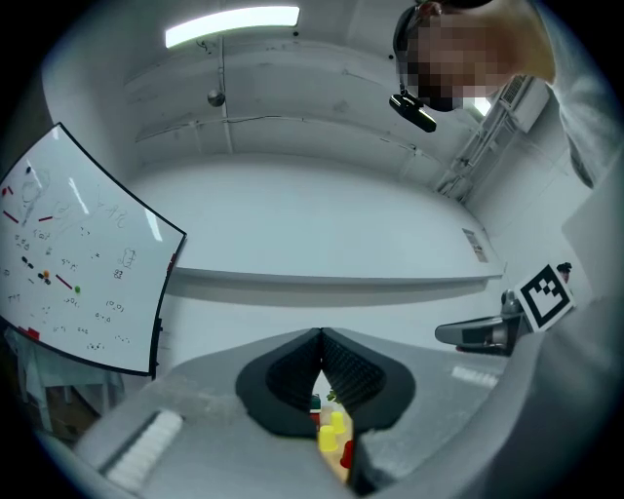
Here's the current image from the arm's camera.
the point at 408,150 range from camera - 144 cm
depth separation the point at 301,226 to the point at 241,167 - 33 cm
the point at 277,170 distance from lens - 138 cm
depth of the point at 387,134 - 148 cm
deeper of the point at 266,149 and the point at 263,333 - the point at 266,149
